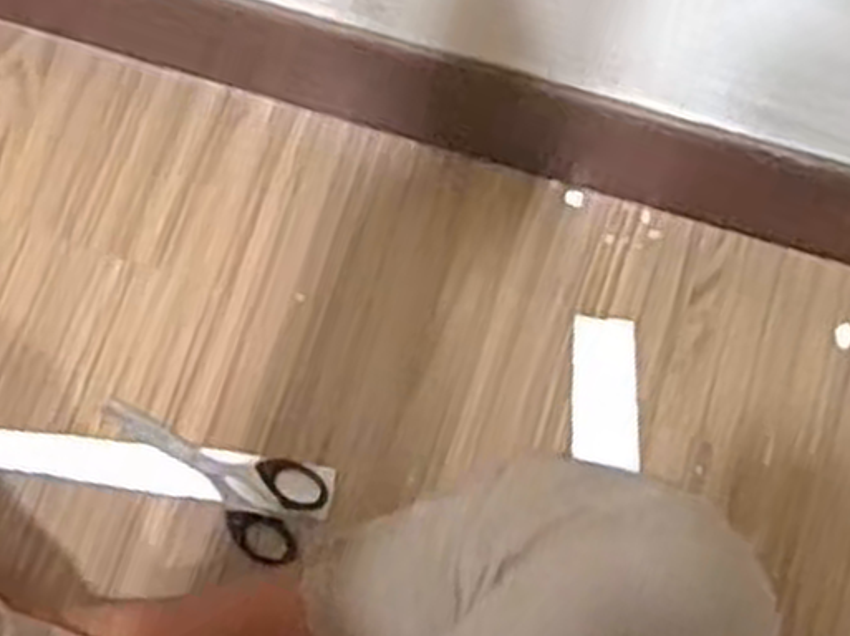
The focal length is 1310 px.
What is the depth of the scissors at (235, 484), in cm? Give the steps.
Edges: (104, 413), (331, 489)
Real span across the line of sight ≈ 15.1 cm
Span in pixels = √((331 − 104)² + (489 − 413)²) = 239 px
Distance from the camera = focal length × real span ÷ span in pixels = 1310 × 15.1 ÷ 239 = 82.8 cm
